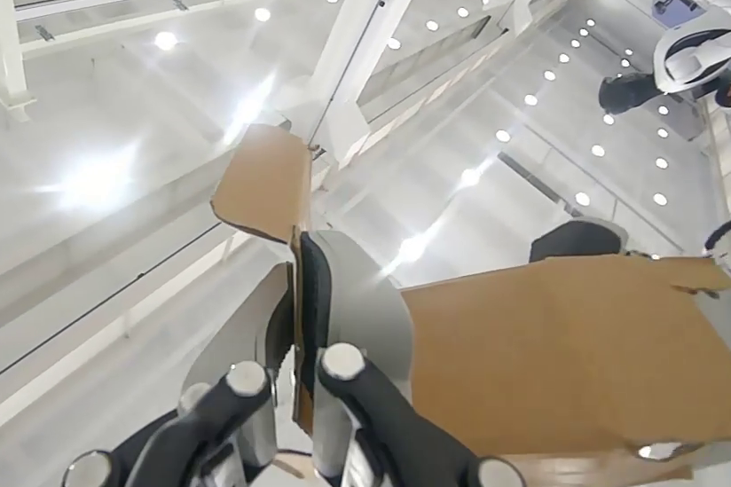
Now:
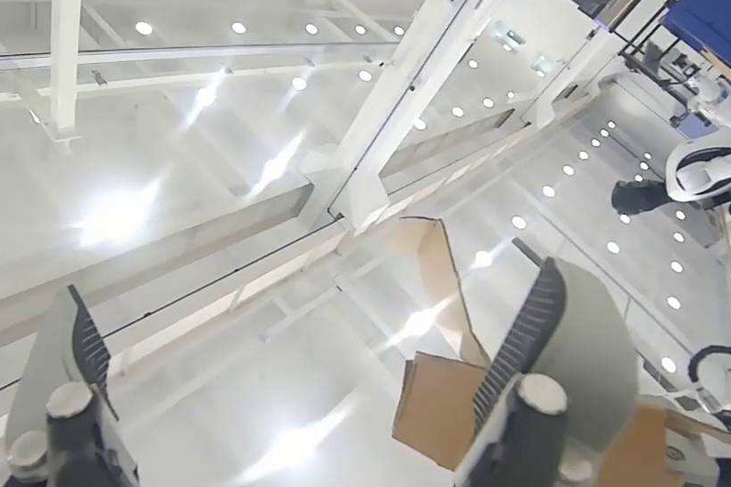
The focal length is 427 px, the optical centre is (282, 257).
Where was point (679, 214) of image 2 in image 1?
[662, 109]
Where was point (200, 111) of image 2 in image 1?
[162, 56]
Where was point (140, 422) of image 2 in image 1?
[151, 379]
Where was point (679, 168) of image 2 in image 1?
[668, 56]
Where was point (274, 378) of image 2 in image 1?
hidden
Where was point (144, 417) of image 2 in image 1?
[154, 374]
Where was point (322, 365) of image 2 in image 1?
hidden
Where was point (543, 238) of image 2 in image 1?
[528, 149]
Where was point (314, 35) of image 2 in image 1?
out of view
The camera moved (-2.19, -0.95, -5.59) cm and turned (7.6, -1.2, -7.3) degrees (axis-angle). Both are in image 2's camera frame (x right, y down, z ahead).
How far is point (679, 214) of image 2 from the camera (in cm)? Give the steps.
Match in image 1: (662, 109)
Lens distortion: too large to triangulate
Depth by eye ≈ 633.5 cm
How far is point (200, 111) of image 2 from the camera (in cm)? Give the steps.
Match in image 1: (162, 56)
Lens distortion: small
Corrected for the turn = (162, 56) rotated by (-7.6, 1.2, 7.3) degrees = (199, 110)
Parallax in x = 199 − 200 = -1 px, too small to triangulate
Depth by eye ≈ 499.8 cm
